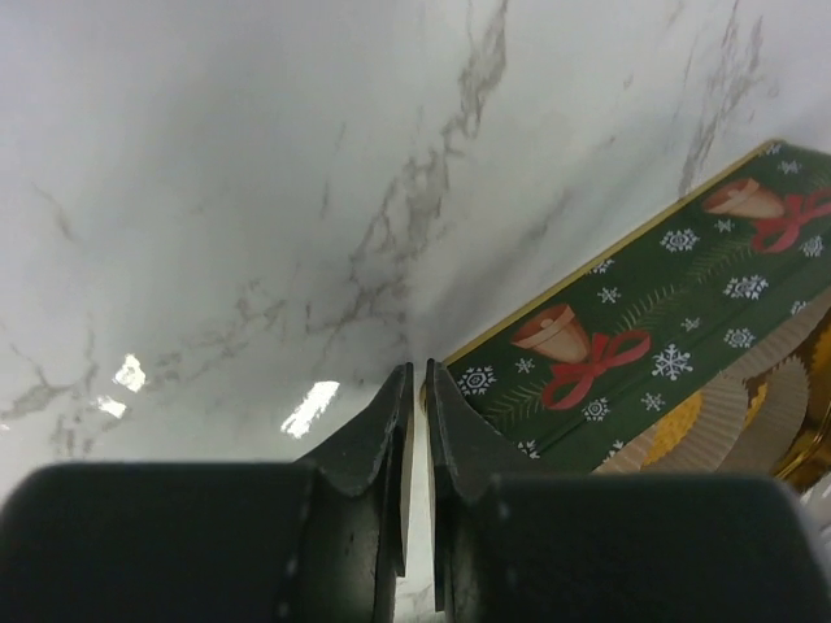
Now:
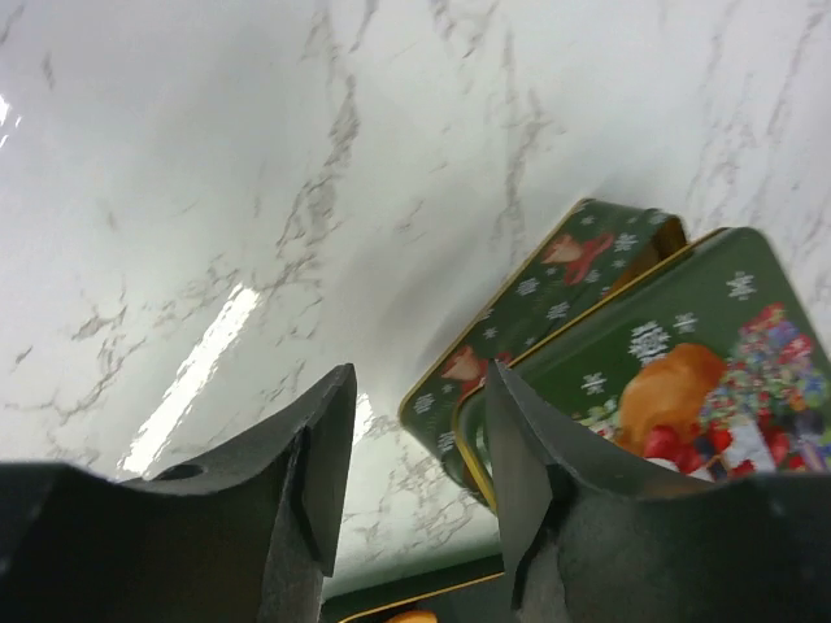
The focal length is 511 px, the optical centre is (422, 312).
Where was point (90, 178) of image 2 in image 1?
[14, 144]
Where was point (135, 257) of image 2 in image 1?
[111, 287]
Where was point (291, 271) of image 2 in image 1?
[366, 301]
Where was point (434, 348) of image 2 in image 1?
hidden
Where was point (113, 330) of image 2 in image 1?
[76, 400]
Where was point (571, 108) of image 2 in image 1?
[798, 56]
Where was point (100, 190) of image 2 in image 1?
[37, 168]
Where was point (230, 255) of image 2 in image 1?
[274, 279]
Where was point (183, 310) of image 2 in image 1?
[194, 365]
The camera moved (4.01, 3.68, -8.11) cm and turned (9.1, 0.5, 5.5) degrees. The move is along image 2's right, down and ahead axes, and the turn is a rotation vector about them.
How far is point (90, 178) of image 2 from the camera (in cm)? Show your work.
In image 1: (14, 144)
Lens distortion: small
Corrected for the turn = (14, 144) rotated by (-9.1, -0.5, -5.5) degrees = (10, 268)
Shift in y = 268 - 178 = 90 px
Pixels from centre = 268 - 312 = -44 px
Depth = (focal length * move down - pixels from centre * move ahead) / shift = (511 * 3.68 - (-44) * (-8.11)) / 90 = (1880.48 - 356.84) / 90 = 1523.64 / 90 = 16.9 cm
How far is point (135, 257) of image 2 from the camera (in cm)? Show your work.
In image 1: (111, 287)
Lens distortion: small
Corrected for the turn = (111, 287) rotated by (-9.1, -0.5, -5.5) degrees = (105, 399)
Shift in y = 399 - 257 = 142 px
Pixels from centre = 399 - 312 = 87 px
Depth = (focal length * move down - pixels from centre * move ahead) / shift = (511 * 3.68 - 87 * (-8.11)) / 142 = (1880.48 - (-705.57)) / 142 = 2586.05 / 142 = 18.2 cm
